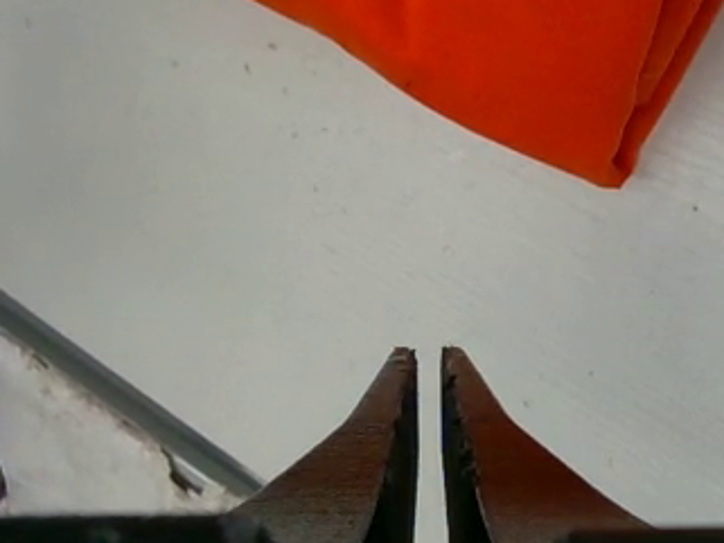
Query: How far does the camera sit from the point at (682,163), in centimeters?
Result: 23.9
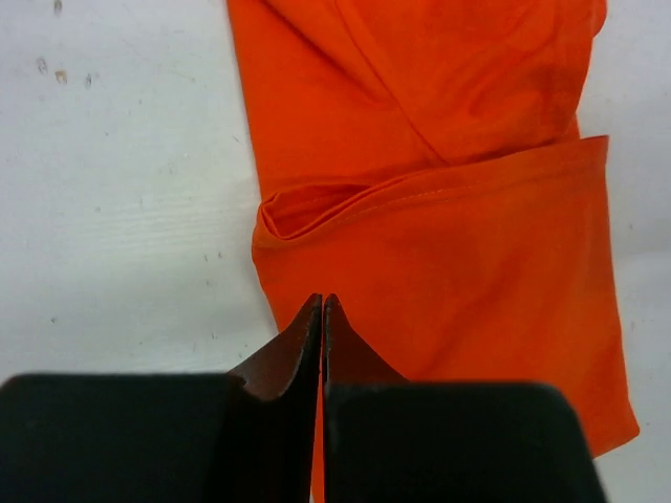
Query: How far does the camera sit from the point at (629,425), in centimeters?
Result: 25.4
